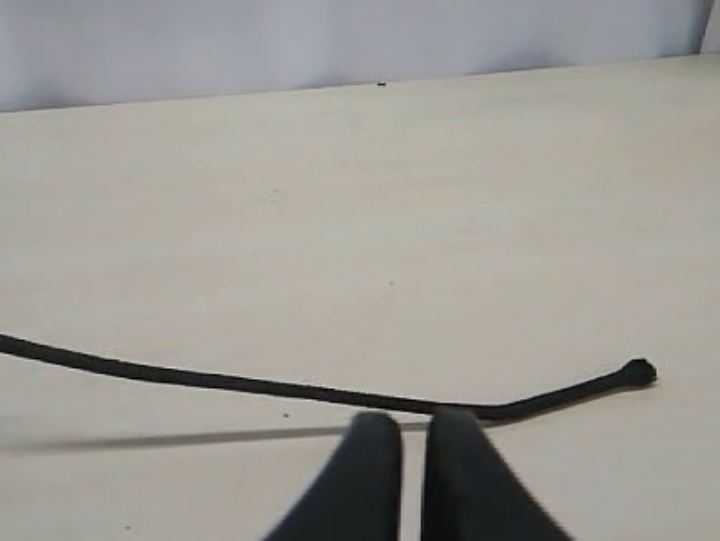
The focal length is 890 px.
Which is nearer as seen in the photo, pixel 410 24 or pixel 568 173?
pixel 568 173

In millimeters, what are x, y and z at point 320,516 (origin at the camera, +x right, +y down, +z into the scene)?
(-4, 24, 87)

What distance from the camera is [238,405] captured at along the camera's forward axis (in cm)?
40.9

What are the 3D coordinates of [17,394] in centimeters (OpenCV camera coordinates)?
(-15.7, 5.7, 41.9)

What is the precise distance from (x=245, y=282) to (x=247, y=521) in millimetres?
166

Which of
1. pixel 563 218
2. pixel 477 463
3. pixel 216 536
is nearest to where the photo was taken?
pixel 477 463

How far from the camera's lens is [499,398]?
1.337 ft

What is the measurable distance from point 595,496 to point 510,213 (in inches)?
8.90

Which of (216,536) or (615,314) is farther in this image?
(615,314)

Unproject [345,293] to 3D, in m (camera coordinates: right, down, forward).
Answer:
(-0.008, 0.012, 0.480)

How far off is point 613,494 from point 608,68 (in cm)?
47.4

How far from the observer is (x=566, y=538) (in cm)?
8.5

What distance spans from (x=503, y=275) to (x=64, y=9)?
1.268 ft

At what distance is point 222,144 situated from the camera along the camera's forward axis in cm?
63.4

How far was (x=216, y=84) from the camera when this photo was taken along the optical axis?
27.78 inches

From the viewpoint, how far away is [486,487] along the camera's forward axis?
93mm

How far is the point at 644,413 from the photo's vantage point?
0.397 m

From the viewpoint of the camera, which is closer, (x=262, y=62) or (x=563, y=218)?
(x=563, y=218)

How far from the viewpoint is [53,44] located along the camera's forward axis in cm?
67.0

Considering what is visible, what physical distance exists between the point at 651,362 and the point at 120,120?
16.99 inches

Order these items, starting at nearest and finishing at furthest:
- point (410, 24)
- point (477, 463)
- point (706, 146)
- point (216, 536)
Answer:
point (477, 463) → point (216, 536) → point (706, 146) → point (410, 24)

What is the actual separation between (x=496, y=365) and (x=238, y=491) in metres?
0.137

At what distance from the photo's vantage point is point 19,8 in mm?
651
